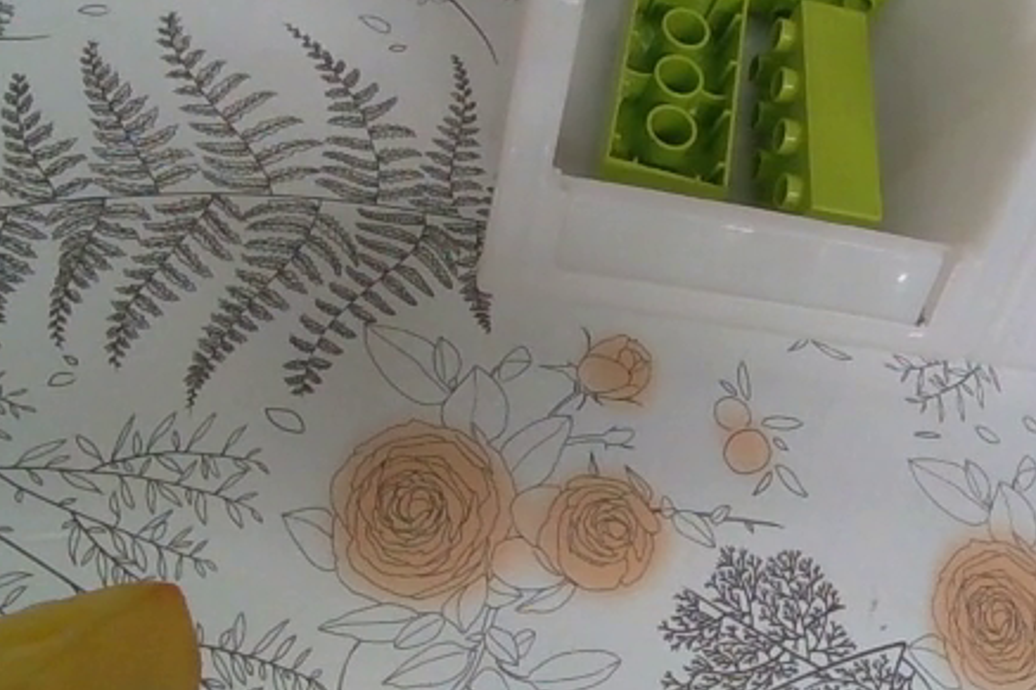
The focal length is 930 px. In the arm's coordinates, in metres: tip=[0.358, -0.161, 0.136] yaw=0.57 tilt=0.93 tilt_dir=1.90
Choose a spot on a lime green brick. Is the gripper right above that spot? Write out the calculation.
Lime green brick: pixel (814, 117)
Where the gripper would land: (485, 672)
Error right in the image ≈ 0.070 m
Error up in the image ≈ 0.128 m
Image right, in the arm's axes = (cos(yaw), sin(yaw)) = (cos(0.57), sin(0.57)) = (0.842, 0.540)
Image up, in the arm's axes = (-sin(yaw), cos(yaw)) = (-0.540, 0.842)
Move = error right × image right + error up × image up = 0.070 × (0.842, 0.540) + 0.128 × (-0.540, 0.842) = (-0.010, 0.146) m
Goal = tip + move = (0.358, -0.161) + (-0.010, 0.146) = (0.348, -0.015) m
Length of the move = √((-0.010)² + 0.146²) = 0.146 m
Lined up (within 0.02 m)? 0.146 ≥ 0.02, so no
